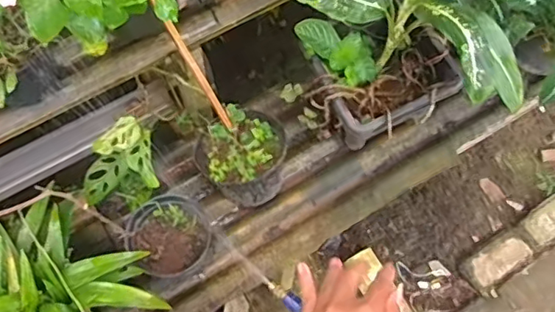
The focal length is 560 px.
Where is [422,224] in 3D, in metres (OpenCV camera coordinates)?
(0.431, 0.204, 1.661)

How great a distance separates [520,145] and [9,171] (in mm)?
1419

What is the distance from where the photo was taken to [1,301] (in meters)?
0.780

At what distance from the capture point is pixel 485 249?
62.35 inches

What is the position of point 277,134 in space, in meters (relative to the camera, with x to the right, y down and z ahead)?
(0.001, -0.042, 1.082)

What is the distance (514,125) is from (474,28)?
1.050 m

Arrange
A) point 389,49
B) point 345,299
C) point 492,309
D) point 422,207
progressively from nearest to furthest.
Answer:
point 345,299
point 389,49
point 492,309
point 422,207

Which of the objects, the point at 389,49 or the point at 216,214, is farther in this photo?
the point at 216,214

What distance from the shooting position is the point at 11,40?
823mm

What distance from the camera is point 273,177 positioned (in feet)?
3.440

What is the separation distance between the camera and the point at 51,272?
0.820 meters

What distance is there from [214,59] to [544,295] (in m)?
1.185

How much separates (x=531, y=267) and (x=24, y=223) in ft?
4.262

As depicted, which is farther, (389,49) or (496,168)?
(496,168)

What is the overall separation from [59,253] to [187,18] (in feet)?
1.421

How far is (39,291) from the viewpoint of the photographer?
80.8cm

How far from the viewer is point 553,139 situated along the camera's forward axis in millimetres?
1735

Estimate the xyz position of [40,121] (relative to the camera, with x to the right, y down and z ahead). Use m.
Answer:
(-0.385, -0.057, 0.912)

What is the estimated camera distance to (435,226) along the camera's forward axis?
164.2 cm

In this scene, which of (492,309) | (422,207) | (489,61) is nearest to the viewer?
(489,61)

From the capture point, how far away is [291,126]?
1.237 m

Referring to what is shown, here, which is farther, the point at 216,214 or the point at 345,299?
the point at 216,214

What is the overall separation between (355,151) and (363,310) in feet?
2.544
